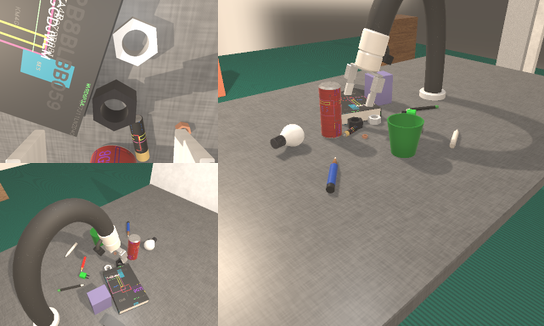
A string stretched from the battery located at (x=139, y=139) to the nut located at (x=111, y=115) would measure 1.4 inches.
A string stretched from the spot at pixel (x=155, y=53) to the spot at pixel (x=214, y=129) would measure 4.2 inches.
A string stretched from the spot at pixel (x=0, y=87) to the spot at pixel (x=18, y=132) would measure 3.3 inches.
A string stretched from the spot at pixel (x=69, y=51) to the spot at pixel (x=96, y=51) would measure 0.8 inches.
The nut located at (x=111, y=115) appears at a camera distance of 7.1 inches.
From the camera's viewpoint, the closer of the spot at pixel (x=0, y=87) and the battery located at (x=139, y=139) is the spot at pixel (x=0, y=87).
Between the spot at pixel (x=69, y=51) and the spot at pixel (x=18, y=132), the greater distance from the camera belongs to the spot at pixel (x=18, y=132).
